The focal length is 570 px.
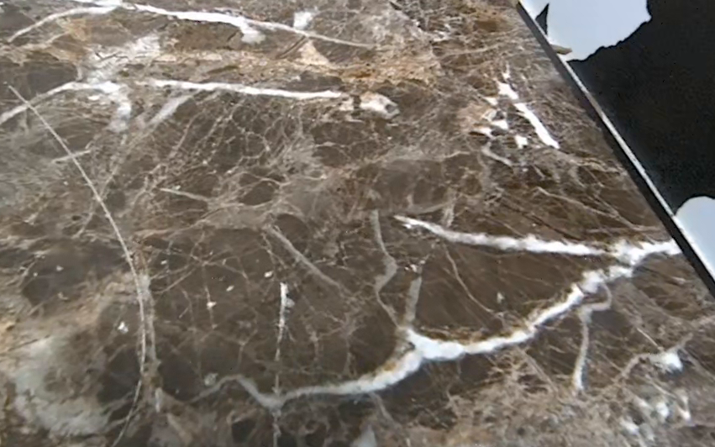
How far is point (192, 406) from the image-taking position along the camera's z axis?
0.160 m

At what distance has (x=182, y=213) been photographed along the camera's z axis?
0.191m

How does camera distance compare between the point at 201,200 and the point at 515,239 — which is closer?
the point at 201,200

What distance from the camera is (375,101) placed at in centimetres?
25.6

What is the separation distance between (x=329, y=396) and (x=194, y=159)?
3.65 inches

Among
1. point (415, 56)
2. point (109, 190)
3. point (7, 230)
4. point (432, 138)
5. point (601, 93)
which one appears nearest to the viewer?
point (7, 230)

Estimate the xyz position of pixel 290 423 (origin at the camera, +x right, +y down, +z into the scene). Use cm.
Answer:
(-2.1, 5.5, 16.9)

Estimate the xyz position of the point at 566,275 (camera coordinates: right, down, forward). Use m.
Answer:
(0.076, 0.018, 0.238)

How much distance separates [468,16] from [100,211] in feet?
0.733

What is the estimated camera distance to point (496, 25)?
0.322m

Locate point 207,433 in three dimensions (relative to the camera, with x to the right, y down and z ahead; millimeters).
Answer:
(-43, 55, 158)

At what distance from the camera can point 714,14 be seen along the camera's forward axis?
33.1cm

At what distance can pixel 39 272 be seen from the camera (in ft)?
0.531

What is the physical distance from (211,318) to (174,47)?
120mm

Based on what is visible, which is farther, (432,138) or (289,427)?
(432,138)

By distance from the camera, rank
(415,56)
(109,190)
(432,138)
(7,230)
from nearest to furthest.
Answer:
(7,230) < (109,190) < (432,138) < (415,56)

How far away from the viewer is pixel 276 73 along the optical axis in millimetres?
245

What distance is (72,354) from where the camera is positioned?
0.504 feet

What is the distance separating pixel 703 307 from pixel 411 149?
0.124 meters

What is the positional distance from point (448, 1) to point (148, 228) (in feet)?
0.704

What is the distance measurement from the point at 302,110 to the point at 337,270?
2.83 inches

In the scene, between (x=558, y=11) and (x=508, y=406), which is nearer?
(x=508, y=406)

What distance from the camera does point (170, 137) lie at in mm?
207
